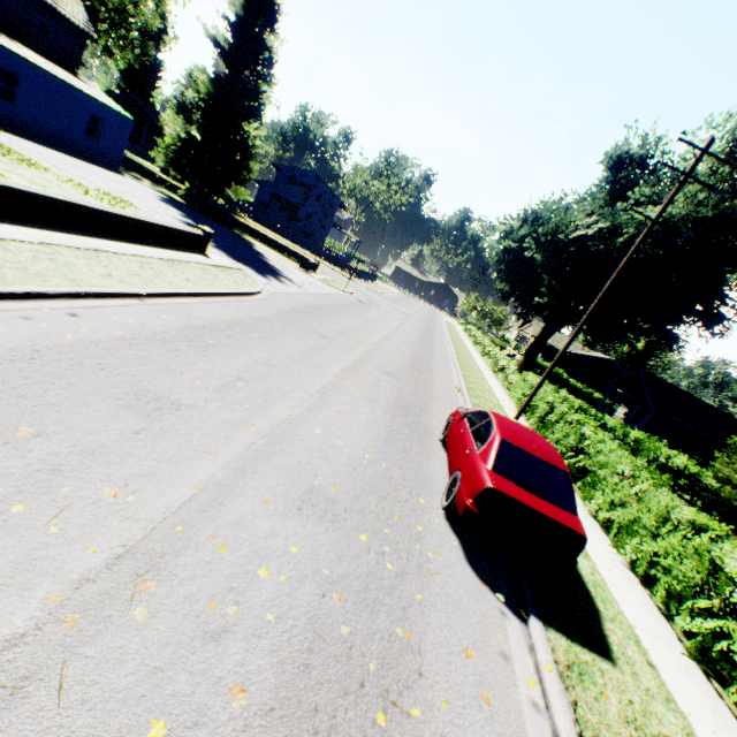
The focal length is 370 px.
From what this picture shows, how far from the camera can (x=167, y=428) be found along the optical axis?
15.6 feet

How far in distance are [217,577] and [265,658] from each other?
792 millimetres

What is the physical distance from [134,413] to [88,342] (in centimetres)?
185

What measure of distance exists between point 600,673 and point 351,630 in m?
3.39

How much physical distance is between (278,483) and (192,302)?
6.51 m

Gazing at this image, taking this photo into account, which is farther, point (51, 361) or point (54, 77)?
point (54, 77)

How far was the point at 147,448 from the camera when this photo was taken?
429cm

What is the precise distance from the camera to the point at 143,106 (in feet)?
162

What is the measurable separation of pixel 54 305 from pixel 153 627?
571cm

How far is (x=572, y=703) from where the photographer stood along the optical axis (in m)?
3.90

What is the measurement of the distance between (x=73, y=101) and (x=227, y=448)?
2835 centimetres

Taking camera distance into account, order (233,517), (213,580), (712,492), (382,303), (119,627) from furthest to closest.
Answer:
(382,303) > (712,492) > (233,517) > (213,580) > (119,627)

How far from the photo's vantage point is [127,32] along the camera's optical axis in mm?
32125

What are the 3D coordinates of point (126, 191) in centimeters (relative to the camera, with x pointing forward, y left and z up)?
(1936, 1273, 929)

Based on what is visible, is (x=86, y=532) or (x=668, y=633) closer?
(x=86, y=532)

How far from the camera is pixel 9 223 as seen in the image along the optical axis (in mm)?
7863

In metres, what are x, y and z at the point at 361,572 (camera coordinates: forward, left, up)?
(4.20, 0.09, -2.33)

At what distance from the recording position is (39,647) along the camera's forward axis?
2350 mm

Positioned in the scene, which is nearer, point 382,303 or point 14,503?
point 14,503

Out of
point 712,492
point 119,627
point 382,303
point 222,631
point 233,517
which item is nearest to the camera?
point 119,627

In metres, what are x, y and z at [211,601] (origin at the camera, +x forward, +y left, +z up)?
(3.11, 1.33, -1.97)

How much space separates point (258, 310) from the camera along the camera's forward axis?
11.8 m

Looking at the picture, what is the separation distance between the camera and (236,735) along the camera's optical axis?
96.0 inches
